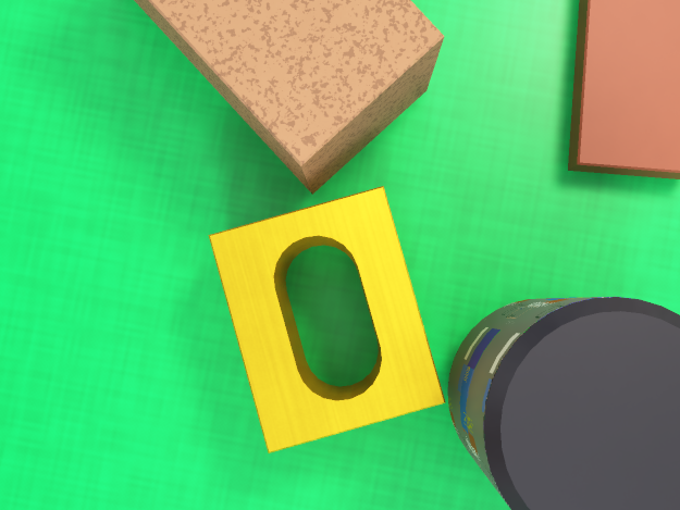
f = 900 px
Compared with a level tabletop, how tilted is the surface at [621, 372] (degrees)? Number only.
0
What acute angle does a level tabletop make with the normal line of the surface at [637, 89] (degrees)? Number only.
90
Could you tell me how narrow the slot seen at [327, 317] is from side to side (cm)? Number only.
2.9
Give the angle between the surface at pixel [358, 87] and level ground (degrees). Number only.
0
